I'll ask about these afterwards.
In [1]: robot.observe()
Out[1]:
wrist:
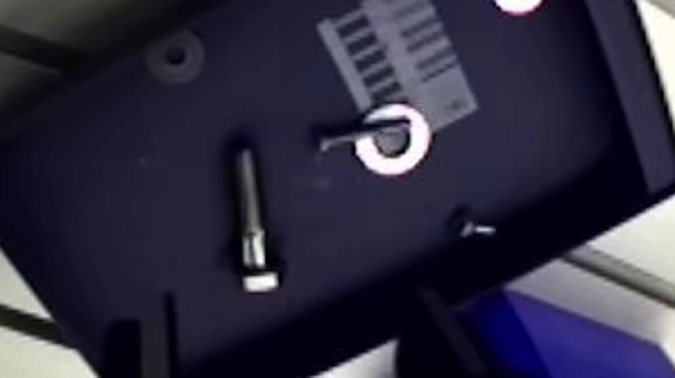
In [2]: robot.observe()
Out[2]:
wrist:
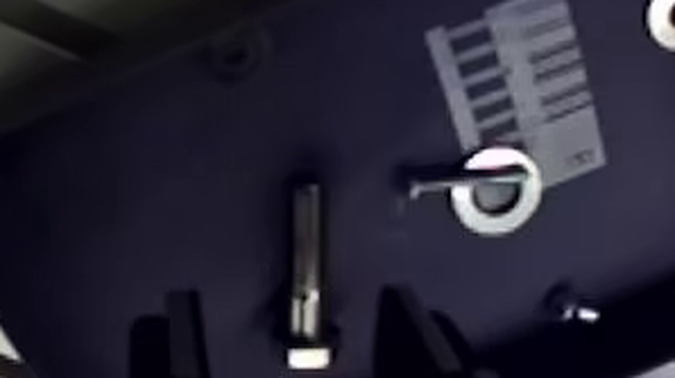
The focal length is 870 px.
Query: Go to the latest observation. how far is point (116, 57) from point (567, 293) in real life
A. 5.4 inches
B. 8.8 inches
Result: A
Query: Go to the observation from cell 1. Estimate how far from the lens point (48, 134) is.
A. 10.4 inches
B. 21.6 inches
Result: A
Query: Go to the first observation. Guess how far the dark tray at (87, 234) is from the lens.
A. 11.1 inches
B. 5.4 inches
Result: A
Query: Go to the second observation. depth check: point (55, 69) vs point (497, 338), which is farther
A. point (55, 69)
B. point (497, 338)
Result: B
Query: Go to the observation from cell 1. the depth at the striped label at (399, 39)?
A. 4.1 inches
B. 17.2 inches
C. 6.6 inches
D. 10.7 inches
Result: D
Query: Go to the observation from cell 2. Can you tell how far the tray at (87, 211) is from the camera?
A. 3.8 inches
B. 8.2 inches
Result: B
